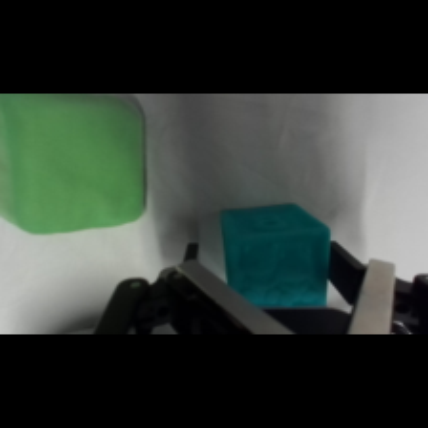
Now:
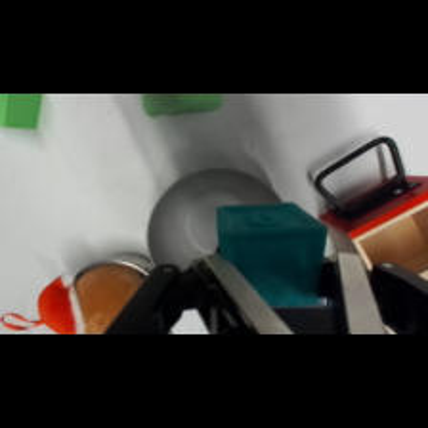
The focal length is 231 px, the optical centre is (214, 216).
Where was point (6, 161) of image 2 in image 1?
out of view
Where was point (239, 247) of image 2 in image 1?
moved
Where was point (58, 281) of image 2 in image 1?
out of view
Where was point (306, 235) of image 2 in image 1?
on the gripper
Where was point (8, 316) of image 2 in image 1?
out of view
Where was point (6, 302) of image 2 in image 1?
out of view
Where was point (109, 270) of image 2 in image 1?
out of view
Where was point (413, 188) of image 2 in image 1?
out of view
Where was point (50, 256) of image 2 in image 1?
out of view
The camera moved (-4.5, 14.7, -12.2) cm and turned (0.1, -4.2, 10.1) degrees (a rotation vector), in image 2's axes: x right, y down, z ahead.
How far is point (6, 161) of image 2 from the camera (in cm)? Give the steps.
Same point in image 1: out of view, so can't triangulate
Estimated depth ≈ 30.5 cm
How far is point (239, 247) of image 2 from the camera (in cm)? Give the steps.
Same point in image 1: it moved, so can't triangulate
Estimated depth ≈ 11.5 cm
